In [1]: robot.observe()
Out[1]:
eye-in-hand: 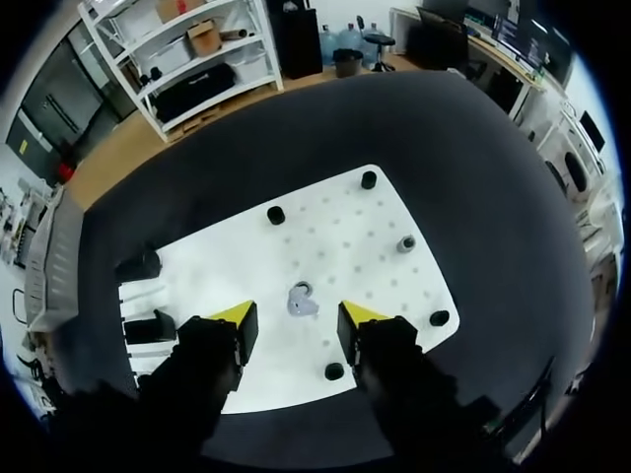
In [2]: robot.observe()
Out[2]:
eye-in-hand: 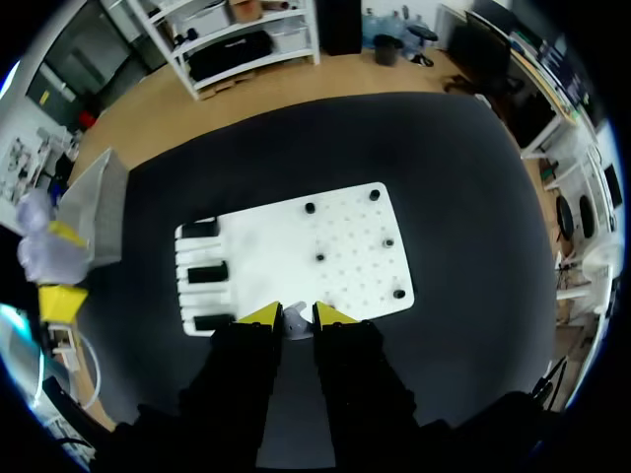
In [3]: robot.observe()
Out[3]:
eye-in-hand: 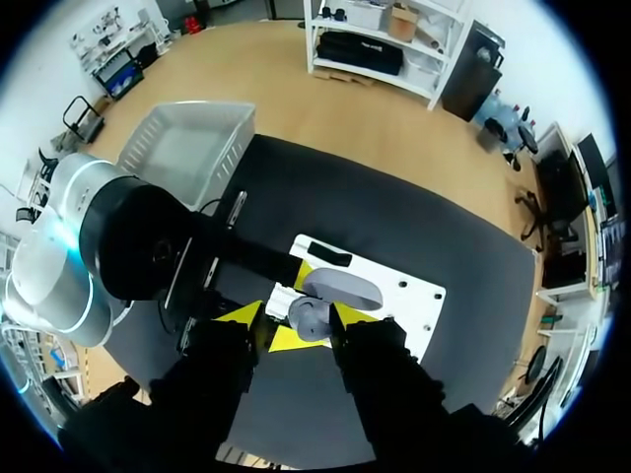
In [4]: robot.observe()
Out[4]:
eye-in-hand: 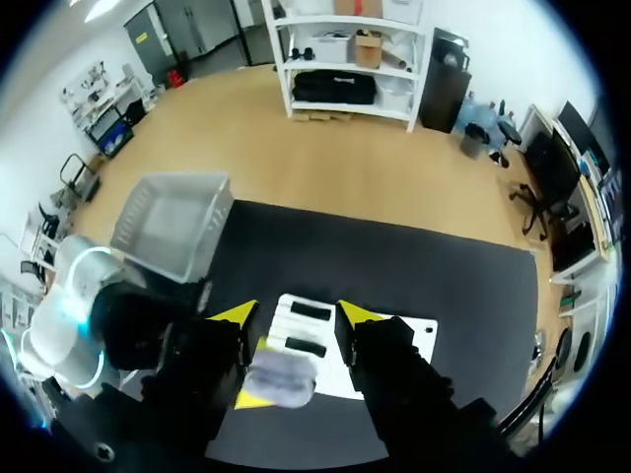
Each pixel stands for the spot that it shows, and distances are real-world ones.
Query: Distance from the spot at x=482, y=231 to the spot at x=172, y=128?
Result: 136.2 inches.
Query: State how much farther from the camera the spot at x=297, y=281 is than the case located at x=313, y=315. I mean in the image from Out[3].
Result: 0.8 inches.
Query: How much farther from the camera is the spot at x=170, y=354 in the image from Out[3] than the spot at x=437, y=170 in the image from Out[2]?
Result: 1.7 inches.
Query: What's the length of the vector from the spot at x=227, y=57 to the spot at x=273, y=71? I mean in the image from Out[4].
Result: 48.1 inches.
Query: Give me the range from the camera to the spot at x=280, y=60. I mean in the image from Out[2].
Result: 52.8 inches.
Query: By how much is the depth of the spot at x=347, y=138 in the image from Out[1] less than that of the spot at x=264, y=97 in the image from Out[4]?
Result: 73.9 inches.
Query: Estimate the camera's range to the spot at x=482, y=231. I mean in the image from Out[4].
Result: 43.1 inches.
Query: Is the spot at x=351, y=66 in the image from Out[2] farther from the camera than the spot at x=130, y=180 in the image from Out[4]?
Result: No.
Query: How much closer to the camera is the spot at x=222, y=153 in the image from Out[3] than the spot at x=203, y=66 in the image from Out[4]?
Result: 98.5 inches.
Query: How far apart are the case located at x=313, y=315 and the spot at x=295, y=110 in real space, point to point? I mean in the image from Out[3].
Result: 63.0 inches.
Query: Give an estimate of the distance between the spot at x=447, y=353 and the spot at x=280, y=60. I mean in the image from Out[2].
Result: 79.2 inches.
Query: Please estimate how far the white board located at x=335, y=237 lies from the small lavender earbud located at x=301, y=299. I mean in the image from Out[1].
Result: 2.4 inches.
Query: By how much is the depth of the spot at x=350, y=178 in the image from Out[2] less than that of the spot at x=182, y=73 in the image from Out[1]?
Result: 39.6 inches.
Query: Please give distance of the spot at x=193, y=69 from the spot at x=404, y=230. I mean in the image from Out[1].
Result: 85.4 inches.
